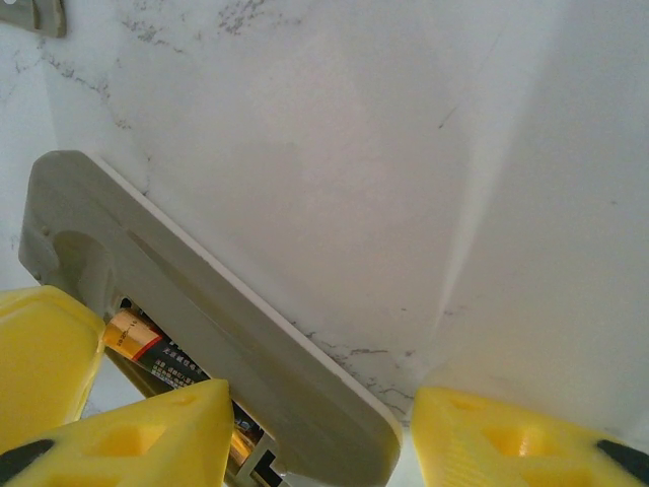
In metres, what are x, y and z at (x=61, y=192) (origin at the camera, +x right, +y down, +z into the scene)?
(-0.077, -0.016, 0.116)

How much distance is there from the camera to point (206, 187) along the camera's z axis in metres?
0.108

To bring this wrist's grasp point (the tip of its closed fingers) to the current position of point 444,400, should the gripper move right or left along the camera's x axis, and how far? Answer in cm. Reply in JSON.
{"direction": "right", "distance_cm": 2.3}

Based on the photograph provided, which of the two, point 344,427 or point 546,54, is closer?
point 546,54

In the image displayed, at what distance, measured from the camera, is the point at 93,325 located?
8.7 cm

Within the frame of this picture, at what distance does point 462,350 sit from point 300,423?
0.040 metres

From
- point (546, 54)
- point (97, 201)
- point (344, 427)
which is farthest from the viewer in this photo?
point (97, 201)

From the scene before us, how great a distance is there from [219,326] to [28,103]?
117mm

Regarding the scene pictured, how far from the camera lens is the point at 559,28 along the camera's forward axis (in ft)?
0.201

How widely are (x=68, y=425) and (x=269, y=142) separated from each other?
0.225 ft

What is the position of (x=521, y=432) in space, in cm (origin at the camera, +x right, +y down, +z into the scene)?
(3.5, 3.3, 7.0)

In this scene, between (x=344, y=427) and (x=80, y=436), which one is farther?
(x=344, y=427)

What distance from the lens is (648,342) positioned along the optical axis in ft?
0.217

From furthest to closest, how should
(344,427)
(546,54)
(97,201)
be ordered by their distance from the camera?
1. (97,201)
2. (344,427)
3. (546,54)

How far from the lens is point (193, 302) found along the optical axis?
9.8 centimetres

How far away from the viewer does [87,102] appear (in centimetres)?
12.5

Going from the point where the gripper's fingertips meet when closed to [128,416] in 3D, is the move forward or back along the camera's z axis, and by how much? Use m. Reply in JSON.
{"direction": "back", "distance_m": 0.021}

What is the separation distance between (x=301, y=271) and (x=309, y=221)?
0.043 ft

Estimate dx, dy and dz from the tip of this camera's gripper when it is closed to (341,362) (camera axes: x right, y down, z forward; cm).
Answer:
(0.4, -0.7, 0.7)

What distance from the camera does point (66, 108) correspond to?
0.132m

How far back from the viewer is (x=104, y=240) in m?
0.108

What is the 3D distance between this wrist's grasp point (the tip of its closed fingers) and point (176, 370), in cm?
4.0

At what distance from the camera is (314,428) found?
0.089 meters

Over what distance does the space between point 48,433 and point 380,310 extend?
66 mm

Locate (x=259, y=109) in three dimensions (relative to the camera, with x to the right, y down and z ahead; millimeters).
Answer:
(-15, -32, 93)

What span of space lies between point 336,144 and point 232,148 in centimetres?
3.0

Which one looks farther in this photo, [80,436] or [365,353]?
[365,353]
